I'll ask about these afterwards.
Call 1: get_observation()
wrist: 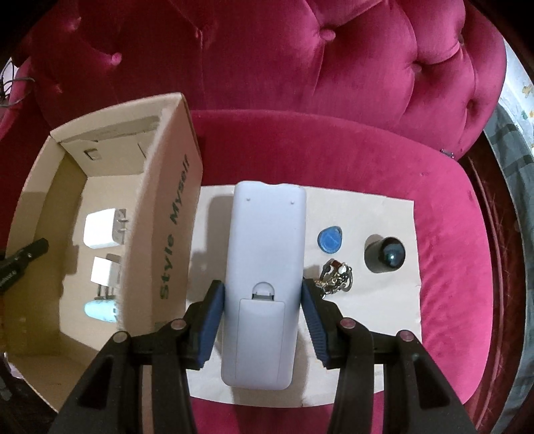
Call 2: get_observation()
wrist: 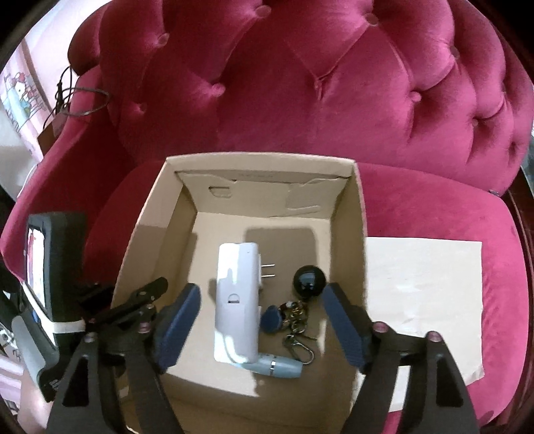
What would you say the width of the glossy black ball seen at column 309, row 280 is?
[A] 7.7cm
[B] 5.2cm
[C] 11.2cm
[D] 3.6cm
D
